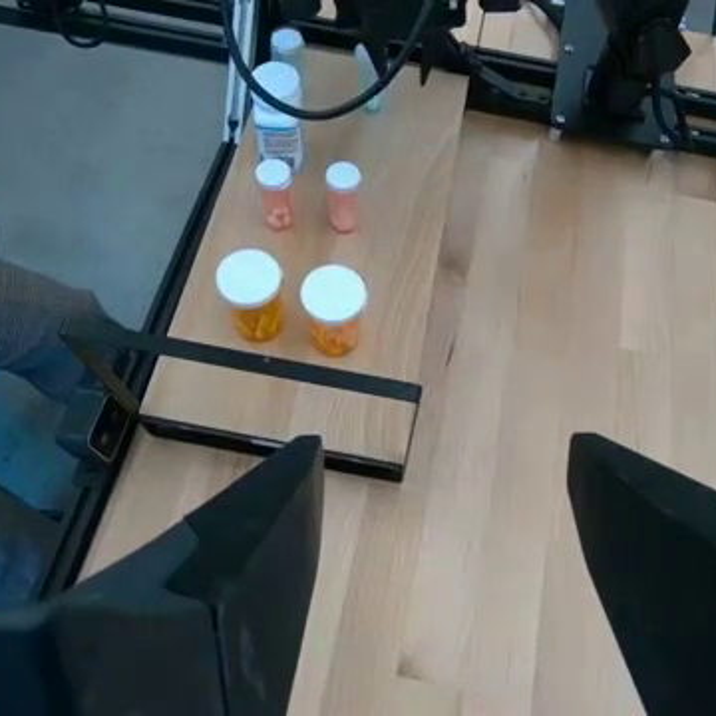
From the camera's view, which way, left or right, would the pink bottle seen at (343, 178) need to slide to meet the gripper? right
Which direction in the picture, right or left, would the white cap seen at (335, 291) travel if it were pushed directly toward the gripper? right
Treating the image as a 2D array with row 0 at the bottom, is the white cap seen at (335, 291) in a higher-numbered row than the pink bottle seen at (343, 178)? no
